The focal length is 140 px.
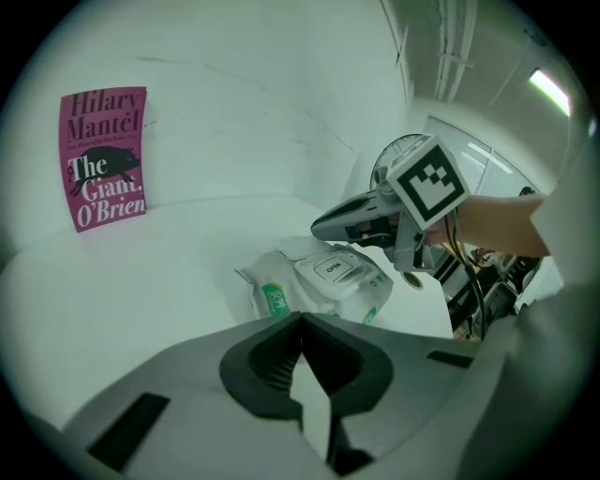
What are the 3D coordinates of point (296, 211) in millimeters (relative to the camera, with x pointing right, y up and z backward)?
(-9, 90, -435)

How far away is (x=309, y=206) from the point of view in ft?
1.681

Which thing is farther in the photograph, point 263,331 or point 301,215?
point 301,215

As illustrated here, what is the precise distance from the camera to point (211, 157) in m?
0.278

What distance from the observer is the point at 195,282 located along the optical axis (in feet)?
0.485

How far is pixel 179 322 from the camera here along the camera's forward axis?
0.105 metres

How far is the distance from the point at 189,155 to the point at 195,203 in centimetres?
11.4

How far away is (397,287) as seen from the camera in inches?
9.34

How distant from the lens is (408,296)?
224mm

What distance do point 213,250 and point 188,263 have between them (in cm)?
4.3

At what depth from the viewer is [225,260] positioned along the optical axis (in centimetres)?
19.4

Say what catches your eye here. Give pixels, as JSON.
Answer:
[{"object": "wrapper", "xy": [322, 282]}]

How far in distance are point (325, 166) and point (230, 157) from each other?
477 mm

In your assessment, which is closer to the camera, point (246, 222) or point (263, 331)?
point (263, 331)

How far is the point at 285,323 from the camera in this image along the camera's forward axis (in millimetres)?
84

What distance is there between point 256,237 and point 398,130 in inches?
87.06

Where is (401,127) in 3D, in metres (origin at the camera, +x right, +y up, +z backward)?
(1.379, 1.533, -1.354)

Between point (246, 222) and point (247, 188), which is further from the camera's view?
point (247, 188)
